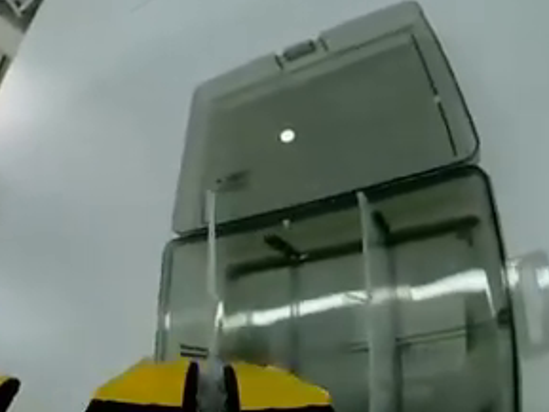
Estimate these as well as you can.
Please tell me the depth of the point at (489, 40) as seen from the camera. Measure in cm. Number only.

20.7

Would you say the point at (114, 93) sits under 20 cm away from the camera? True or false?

false

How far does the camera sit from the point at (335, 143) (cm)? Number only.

20.4

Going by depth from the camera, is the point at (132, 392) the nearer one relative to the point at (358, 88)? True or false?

true

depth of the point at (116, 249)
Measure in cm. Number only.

30.0

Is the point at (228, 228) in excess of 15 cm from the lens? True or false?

true

